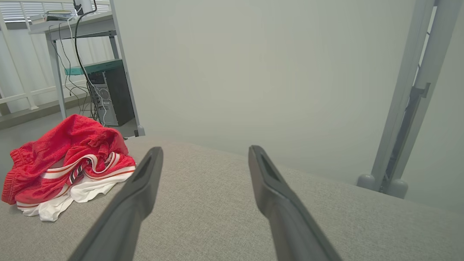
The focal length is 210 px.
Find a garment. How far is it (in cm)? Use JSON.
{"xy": [79, 152], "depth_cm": 40.8}
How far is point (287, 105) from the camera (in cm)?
64.0
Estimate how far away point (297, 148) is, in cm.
67.3
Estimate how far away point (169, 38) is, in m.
0.783
